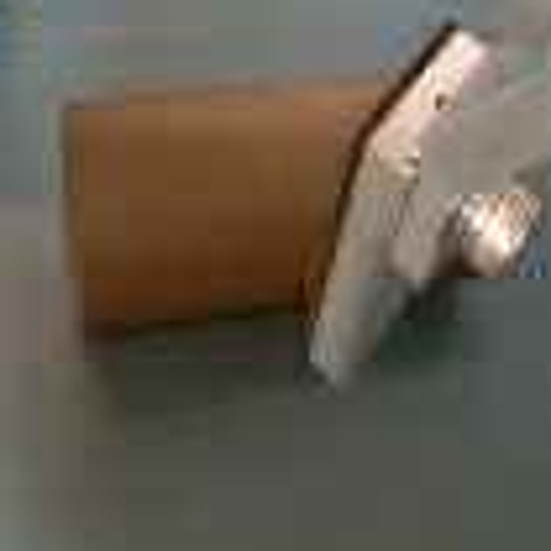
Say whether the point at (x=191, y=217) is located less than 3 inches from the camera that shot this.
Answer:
No
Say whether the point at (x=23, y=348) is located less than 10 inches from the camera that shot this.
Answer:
Yes
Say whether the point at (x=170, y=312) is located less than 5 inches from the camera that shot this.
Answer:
No
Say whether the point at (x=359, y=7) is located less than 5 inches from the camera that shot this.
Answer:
No
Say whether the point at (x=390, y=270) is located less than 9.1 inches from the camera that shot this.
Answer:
Yes
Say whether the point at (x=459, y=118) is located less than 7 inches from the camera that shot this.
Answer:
Yes
